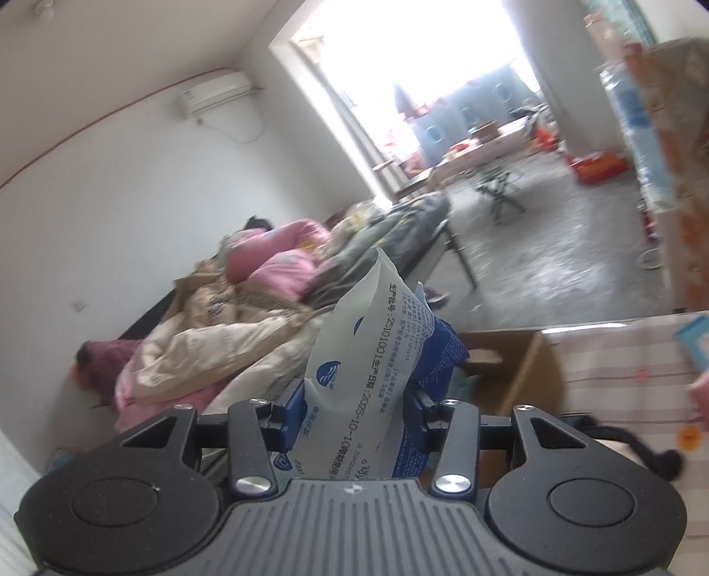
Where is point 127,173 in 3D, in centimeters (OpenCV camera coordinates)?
(-192.5, -99.9, 234.3)

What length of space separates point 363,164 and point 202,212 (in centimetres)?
160.7

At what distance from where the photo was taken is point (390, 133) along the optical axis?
3.610 meters

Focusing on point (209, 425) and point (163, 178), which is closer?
point (209, 425)

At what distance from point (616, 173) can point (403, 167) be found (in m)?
2.390

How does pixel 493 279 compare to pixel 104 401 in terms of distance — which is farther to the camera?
pixel 104 401

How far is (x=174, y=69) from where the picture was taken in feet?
7.851

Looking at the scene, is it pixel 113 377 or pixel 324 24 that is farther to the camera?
pixel 324 24

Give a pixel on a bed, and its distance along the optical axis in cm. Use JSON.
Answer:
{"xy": [265, 322], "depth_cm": 103.8}

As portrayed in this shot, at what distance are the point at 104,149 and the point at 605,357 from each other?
11.088 feet

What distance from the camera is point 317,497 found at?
5.3 cm

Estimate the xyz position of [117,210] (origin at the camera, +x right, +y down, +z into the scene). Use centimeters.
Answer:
(-193.5, -66.4, 226.7)

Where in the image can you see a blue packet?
(698, 340)

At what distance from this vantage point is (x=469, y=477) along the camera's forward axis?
5.7cm

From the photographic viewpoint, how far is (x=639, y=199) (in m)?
1.253

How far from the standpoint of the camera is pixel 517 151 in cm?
307.4

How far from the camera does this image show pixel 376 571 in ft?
0.120

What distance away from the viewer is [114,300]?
7.151 ft

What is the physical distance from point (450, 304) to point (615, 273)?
2.694 feet

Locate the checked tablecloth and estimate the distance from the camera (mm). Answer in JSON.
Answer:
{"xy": [631, 368], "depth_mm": 348}
